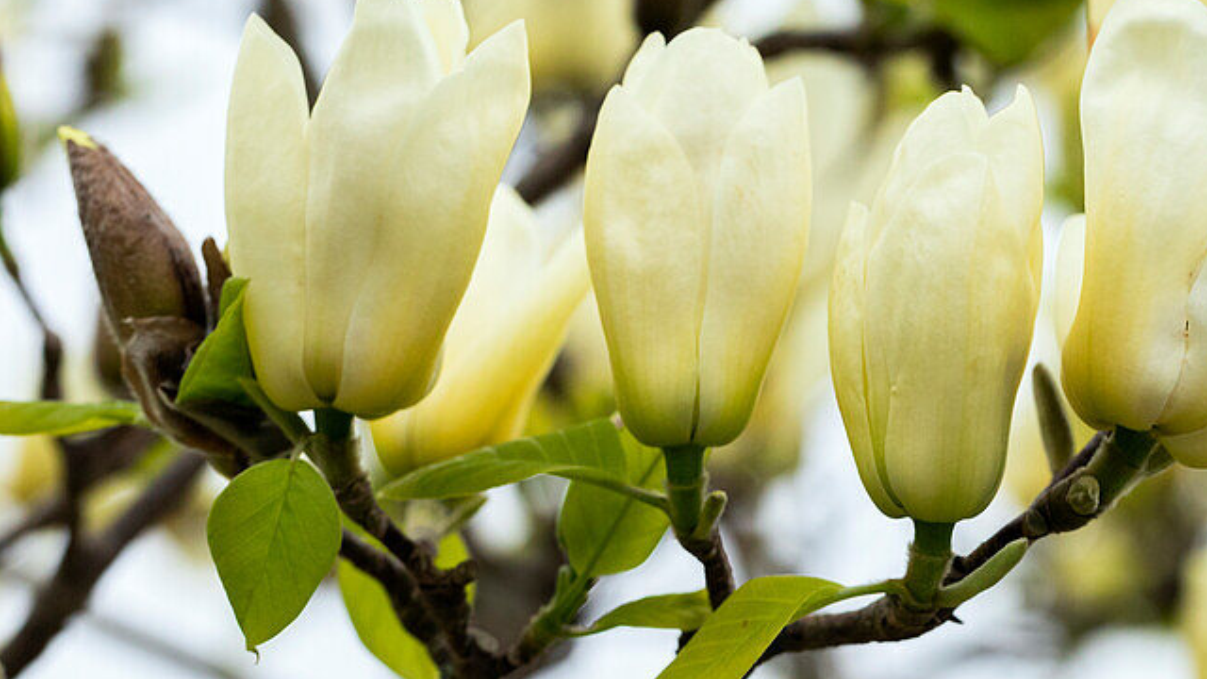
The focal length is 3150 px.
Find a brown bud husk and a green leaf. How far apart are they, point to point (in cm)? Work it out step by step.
Brown bud husk: pixel (131, 242), depth ≈ 46.8 cm
Green leaf: pixel (523, 463), depth ≈ 47.6 cm
Gap across the image ≈ 6.6 cm
Depth gap = 47.6 - 46.8 = 0.8 cm
Distance = sqrt(gap across the image^2 + depth gap^2) = sqrt(6.6^2 + 0.8^2) = 6.6 cm
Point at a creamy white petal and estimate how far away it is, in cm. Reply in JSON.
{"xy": [1149, 197], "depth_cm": 45.1}
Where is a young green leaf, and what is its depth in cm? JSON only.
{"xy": [719, 653], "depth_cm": 45.8}
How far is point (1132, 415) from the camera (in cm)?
45.6
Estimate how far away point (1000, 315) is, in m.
0.452
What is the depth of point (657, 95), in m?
0.471
